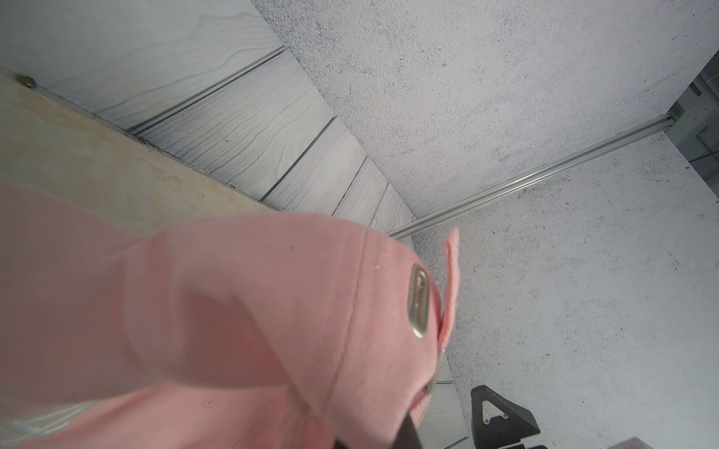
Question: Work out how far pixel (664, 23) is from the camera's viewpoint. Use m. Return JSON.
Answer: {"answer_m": 0.418}

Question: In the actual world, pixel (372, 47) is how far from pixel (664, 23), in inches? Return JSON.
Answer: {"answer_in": 19.6}

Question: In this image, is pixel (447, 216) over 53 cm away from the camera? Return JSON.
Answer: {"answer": true}

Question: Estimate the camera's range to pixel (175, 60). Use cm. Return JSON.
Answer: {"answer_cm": 29.6}

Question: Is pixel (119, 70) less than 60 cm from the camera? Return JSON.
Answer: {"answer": true}

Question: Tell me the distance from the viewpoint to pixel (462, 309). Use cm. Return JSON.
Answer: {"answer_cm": 74.8}

